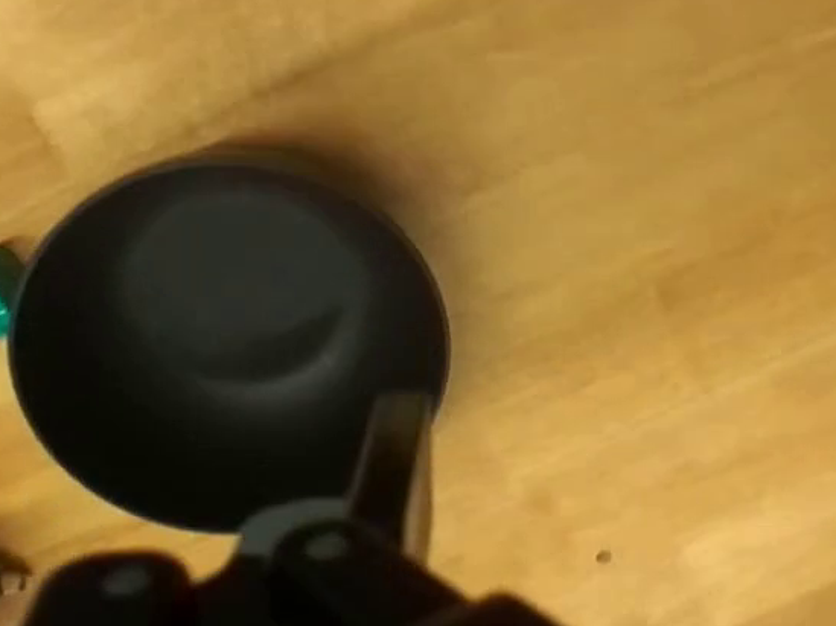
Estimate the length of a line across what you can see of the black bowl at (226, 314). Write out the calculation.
Actual span ≈ 16.0 cm
Opposite edges: (80, 481), (354, 202)
Span in pixels = √((354 - 80)² + (481 - 202)²) = 391 px
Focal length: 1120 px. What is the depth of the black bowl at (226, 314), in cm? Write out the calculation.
Distance from the camera = focal length · actual span / span in pixels = 1120 · 16.0 / 391 = 45.8 cm
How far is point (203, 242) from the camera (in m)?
0.482
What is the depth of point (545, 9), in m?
0.469
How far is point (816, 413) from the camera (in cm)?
58.6
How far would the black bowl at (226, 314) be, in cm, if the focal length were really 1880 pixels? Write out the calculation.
Distance from the camera = focal length · actual span / span in pixels = 1880 · 16.0 / 391 = 76.9 cm
